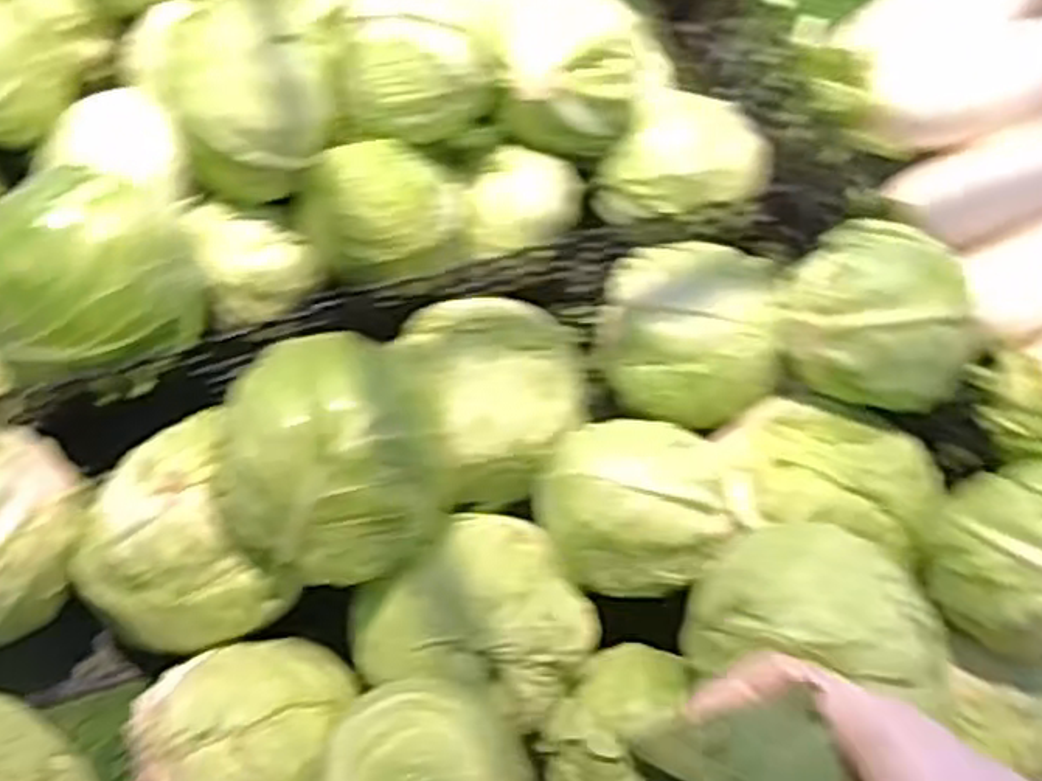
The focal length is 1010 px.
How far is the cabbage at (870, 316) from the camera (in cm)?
61.3
